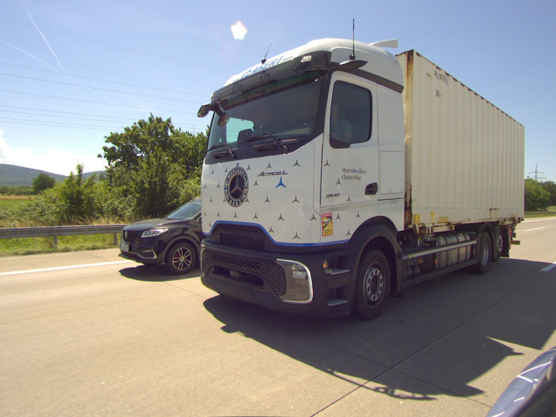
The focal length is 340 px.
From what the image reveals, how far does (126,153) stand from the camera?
29.0 meters

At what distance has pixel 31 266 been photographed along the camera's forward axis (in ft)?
25.4

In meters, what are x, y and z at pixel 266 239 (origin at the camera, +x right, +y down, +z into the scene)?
(-0.18, 0.43, 5.00)

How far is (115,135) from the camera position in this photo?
28.1m

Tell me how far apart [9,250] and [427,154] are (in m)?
11.4

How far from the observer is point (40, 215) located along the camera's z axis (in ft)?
58.9

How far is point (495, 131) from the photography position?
27.1 ft

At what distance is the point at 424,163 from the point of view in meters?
5.71

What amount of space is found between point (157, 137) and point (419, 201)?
26589 millimetres

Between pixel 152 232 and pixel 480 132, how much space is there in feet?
24.6

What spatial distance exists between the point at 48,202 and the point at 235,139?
1973 centimetres

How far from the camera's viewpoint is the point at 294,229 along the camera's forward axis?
4445 millimetres

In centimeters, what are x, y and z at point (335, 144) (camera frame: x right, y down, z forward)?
(68, -75, 424)

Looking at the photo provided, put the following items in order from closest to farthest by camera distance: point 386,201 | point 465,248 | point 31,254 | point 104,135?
point 386,201, point 465,248, point 31,254, point 104,135

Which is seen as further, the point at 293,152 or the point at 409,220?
the point at 409,220

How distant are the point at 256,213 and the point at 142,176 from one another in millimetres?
20173

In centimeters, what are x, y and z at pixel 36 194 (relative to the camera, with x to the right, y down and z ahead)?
(-1486, -84, 2015)

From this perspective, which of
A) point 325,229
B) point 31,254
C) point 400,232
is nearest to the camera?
point 325,229

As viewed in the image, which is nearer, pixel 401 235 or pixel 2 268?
pixel 401 235

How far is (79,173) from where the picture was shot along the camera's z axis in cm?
1891

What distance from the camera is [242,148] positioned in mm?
5484

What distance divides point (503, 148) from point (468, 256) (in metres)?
3.17

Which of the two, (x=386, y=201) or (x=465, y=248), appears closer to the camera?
(x=386, y=201)
